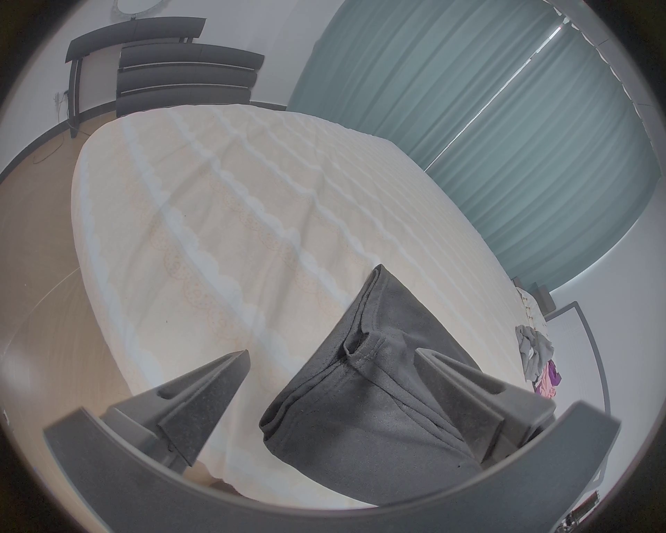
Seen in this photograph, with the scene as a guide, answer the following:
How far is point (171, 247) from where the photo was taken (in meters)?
0.111

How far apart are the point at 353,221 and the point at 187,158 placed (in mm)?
234

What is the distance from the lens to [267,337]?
12.1cm

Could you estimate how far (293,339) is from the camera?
130 mm

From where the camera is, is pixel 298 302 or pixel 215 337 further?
pixel 298 302

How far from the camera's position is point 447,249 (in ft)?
1.371

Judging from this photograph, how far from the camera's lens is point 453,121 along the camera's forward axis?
0.984 metres

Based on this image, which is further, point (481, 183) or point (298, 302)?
point (481, 183)

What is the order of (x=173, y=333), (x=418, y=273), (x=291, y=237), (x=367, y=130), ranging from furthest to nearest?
(x=367, y=130) → (x=418, y=273) → (x=291, y=237) → (x=173, y=333)

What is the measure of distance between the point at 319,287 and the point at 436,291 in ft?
0.729

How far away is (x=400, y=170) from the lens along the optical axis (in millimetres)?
634

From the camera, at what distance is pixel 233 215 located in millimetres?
157

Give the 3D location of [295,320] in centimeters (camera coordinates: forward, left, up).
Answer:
(13.9, 3.0, -4.3)

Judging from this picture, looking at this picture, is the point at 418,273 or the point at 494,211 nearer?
the point at 418,273

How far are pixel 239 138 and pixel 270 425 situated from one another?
1.139 ft

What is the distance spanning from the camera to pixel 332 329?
0.152 meters

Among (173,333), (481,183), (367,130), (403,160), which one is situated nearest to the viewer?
(173,333)

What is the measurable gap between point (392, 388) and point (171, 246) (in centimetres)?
21.6

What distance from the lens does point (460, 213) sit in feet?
3.138

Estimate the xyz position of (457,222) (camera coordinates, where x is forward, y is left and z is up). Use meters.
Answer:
(0.703, -0.566, 0.200)

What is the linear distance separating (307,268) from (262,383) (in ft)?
0.340

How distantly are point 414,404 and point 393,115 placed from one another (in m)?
1.835

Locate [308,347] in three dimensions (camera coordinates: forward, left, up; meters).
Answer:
(0.133, 0.019, -0.063)
